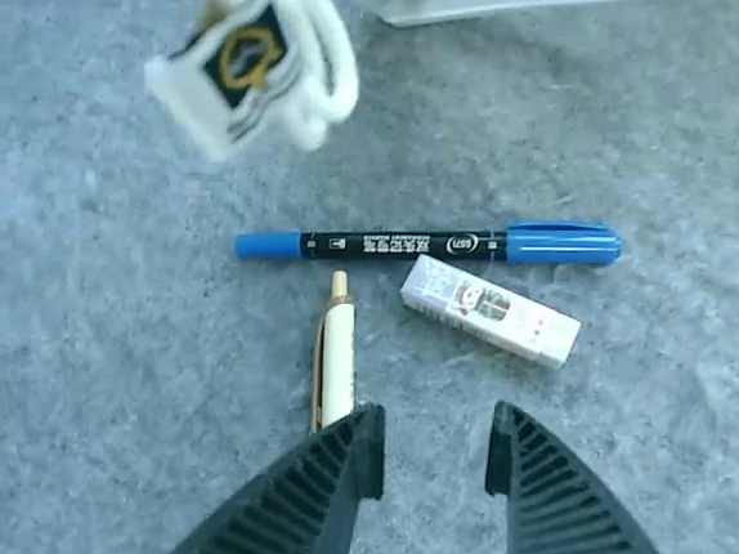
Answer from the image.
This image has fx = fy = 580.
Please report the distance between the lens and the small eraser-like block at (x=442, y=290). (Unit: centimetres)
20.1 cm
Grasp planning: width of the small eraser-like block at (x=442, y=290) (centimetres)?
1.8 cm
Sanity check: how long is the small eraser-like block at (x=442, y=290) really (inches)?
2.4 in
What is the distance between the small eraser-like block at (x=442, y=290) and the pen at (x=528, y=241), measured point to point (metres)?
0.038 m
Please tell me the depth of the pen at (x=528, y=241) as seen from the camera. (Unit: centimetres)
21.0 cm
